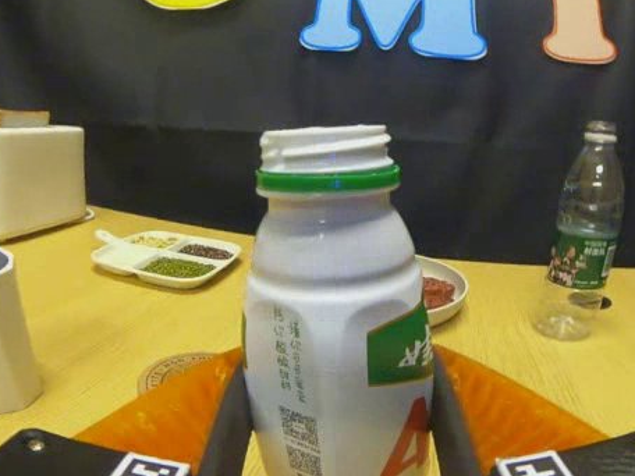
Tell me how much more distant the toaster at (16, 180) is than the wooden table at (71, 343). Give it in inches. No need to be exact. Number only. -> 8
Which one's nearer, the white bottle at (337, 350) or the point at (208, 188)? -> white bottle at (337, 350)
Depth to the point at (621, 404), please. Give it in inches. No need to be exact. Number only. -> 9
From where this photo was taken, how far away is the point at (405, 124)? Give it in inches. No need to be exact. Number only. -> 26
